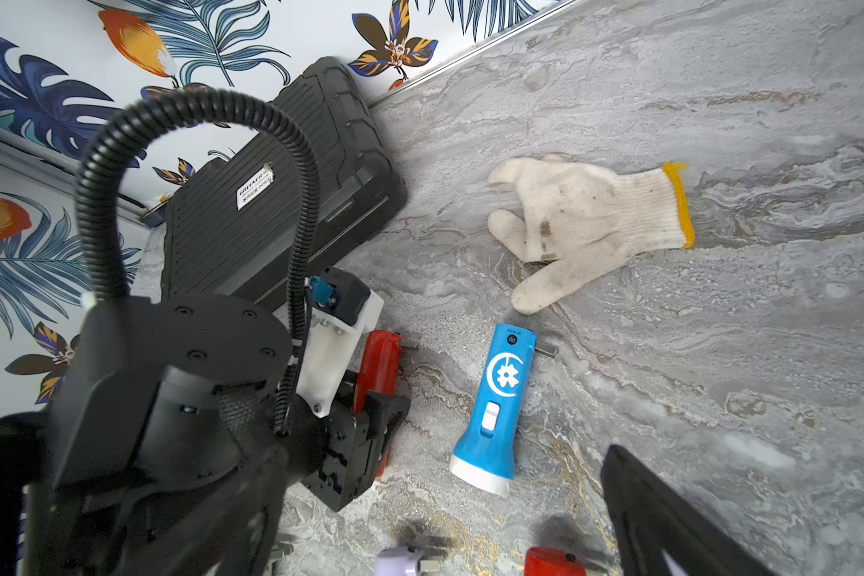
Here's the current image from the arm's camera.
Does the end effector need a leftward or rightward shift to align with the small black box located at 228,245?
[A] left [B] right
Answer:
A
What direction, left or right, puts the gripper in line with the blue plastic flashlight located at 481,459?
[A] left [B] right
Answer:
B
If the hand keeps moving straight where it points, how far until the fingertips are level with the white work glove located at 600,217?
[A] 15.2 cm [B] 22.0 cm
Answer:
B
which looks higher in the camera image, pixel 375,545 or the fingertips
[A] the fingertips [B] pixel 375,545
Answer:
A
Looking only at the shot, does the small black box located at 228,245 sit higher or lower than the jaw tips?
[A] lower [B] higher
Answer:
B
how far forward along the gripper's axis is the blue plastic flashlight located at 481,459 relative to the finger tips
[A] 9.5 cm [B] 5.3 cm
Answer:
A
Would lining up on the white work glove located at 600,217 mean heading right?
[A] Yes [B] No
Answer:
A
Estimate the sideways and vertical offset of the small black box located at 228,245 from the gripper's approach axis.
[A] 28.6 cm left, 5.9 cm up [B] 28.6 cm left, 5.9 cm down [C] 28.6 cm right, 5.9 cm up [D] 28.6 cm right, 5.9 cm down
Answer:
B
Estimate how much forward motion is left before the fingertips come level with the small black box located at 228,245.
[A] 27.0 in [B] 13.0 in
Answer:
B
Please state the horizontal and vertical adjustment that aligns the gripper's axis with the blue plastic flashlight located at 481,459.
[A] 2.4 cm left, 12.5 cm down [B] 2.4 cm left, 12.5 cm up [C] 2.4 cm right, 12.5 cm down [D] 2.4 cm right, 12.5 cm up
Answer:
C
